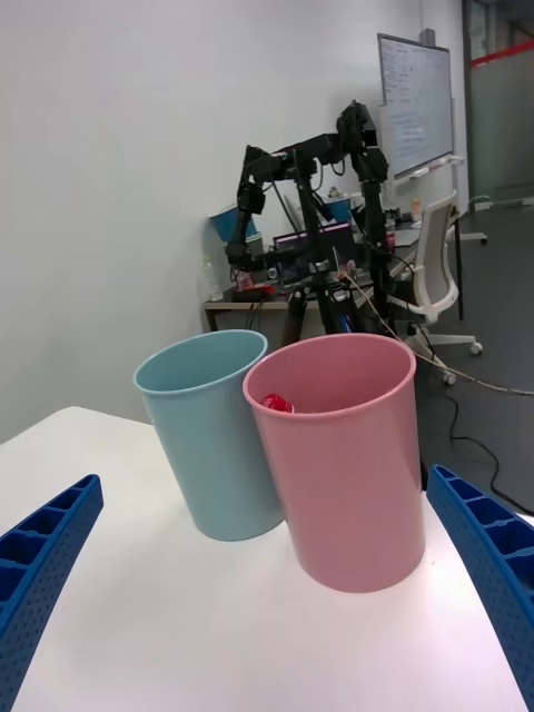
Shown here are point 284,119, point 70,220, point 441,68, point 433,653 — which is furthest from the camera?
point 441,68

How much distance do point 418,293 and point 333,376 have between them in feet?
6.06

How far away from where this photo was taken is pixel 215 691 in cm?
38.5

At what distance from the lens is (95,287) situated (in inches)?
63.68

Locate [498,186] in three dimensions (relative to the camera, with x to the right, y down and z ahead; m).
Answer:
(3.148, -2.309, 5.753)

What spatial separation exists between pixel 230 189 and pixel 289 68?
96.8 cm

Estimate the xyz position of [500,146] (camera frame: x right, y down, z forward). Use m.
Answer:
(3.069, -2.758, 5.573)

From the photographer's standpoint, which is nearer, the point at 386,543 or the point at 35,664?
the point at 386,543

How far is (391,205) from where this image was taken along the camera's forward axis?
9.967 ft

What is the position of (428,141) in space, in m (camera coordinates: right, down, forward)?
(1.426, -1.868, 3.708)

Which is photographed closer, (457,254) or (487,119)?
(457,254)

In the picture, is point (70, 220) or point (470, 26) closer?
point (70, 220)

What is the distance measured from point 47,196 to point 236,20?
1.45 m

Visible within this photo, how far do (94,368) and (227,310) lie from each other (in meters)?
0.75

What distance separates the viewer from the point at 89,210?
1.58 metres

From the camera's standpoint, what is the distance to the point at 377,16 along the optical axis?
3415mm

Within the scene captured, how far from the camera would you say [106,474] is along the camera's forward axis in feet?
2.43

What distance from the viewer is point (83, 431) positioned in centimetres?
90.2

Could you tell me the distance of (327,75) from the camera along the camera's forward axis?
284.4 cm

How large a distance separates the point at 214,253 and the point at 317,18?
1.86 metres

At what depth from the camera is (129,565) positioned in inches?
21.36

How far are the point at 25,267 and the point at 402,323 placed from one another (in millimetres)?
1918

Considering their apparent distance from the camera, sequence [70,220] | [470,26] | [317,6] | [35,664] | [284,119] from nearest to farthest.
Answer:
[35,664] → [70,220] → [284,119] → [317,6] → [470,26]
